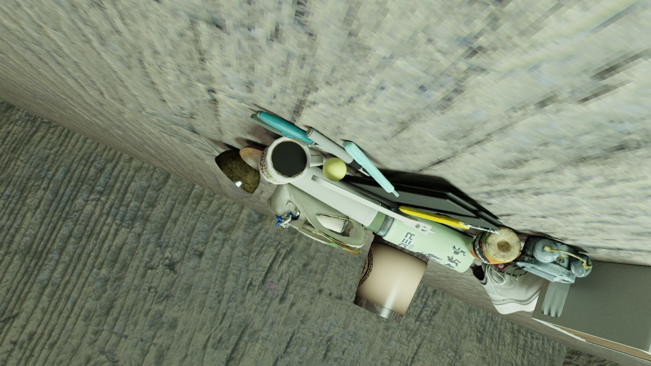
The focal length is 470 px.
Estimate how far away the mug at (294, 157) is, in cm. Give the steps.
Edge pixels: (258, 162), (322, 162)
Real span parallel to the image plane: about 11.0 cm
Span in pixels = 322 - 258 = 64 px
Depth = focal length * real span / span in pixels = 470 * 11.0 / 64 = 80.8 cm
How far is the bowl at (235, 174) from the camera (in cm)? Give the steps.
Edge pixels: (221, 152), (256, 189)
Real span parallel to the image plane: about 11.9 cm
Span in pixels = sqrt((256 - 221)^2 + (189 - 152)^2) = 51 px
Depth = focal length * real span / span in pixels = 470 * 11.9 / 51 = 109.7 cm
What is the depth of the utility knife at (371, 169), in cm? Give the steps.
Edge pixels: (344, 141), (398, 196)
Real span parallel to the image plane: about 11.4 cm
Span in pixels = sqrt((398 - 344)^2 + (196 - 141)^2) = 77 px
Depth = focal length * real span / span in pixels = 470 * 11.4 / 77 = 69.6 cm
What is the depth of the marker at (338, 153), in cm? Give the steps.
Edge pixels: (306, 133), (369, 174)
Real span parallel to the image plane: about 11.5 cm
Span in pixels = sqrt((369 - 306)^2 + (174 - 133)^2) = 75 px
Depth = focal length * real span / span in pixels = 470 * 11.5 / 75 = 72.1 cm
